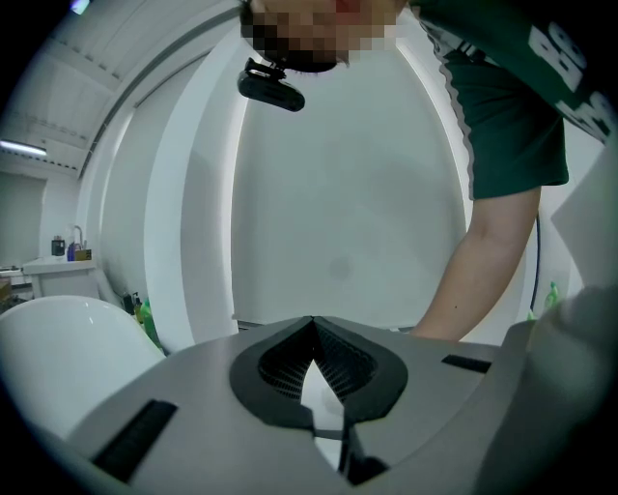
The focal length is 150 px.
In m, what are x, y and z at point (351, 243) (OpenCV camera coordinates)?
(0.110, -0.009, 0.371)

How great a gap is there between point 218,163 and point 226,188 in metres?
0.077

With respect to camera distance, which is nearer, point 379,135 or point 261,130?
point 379,135

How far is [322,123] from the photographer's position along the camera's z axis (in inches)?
14.83

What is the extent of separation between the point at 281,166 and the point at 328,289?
375 millimetres

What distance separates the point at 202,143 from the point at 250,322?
54.0cm

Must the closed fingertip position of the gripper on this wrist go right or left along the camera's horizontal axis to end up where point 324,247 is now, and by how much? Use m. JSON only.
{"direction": "right", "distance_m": 0.032}

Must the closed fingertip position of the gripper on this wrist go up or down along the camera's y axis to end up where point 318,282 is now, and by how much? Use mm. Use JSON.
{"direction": "down", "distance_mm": 44}

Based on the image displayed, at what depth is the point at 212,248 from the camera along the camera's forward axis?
1.189 ft

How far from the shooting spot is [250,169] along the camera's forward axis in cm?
40.9

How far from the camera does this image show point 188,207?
283mm

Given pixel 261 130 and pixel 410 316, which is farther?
pixel 261 130

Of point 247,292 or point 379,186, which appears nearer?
point 379,186

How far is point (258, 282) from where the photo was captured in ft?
1.340

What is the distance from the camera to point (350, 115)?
1.194ft

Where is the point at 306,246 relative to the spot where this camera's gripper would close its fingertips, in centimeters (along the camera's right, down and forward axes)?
(-1.6, -5.5, 27.7)

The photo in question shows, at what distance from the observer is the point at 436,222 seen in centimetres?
33.3

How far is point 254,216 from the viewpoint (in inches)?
16.02

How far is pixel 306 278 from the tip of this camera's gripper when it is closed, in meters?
0.282

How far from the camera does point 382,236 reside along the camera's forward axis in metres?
0.358

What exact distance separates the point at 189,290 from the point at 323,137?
0.545m

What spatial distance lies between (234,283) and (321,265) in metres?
0.275

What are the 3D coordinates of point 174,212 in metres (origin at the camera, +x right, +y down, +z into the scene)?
(-0.308, -0.078, 0.258)

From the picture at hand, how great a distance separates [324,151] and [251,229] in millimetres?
311

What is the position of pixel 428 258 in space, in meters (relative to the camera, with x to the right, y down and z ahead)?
(0.330, 0.034, 0.341)
